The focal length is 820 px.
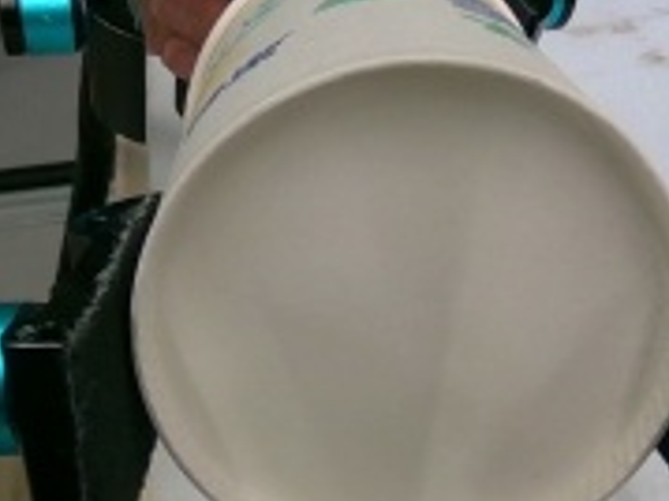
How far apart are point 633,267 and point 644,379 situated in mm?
12

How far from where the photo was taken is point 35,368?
7.0cm

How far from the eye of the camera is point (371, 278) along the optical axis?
0.257 ft

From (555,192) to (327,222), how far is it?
0.85 inches

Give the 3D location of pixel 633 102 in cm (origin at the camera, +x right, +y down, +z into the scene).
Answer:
(13.2, -6.5, 36.4)

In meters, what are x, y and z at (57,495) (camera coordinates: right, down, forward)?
(-0.026, 0.023, 0.074)

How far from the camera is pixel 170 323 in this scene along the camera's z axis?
0.079 m

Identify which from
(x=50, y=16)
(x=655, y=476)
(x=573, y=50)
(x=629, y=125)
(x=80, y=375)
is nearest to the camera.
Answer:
(x=80, y=375)

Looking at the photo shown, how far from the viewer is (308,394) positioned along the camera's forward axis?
0.269 feet

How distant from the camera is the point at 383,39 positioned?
77mm

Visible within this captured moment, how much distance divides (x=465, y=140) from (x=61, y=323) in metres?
0.040

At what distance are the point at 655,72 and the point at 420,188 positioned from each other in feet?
1.139

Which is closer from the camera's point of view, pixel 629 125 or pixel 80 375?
pixel 80 375

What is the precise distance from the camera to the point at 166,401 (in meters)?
0.082

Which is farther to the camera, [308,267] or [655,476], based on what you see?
[655,476]

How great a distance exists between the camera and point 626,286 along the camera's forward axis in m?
0.079

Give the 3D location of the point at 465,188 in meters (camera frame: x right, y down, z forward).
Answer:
(0.012, -0.006, 0.076)

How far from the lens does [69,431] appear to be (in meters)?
0.072

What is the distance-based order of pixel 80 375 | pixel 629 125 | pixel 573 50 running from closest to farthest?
pixel 80 375, pixel 629 125, pixel 573 50

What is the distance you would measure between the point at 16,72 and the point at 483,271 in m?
1.799

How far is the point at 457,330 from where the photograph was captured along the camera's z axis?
0.080m

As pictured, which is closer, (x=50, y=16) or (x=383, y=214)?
(x=383, y=214)

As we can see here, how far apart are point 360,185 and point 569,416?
33 mm
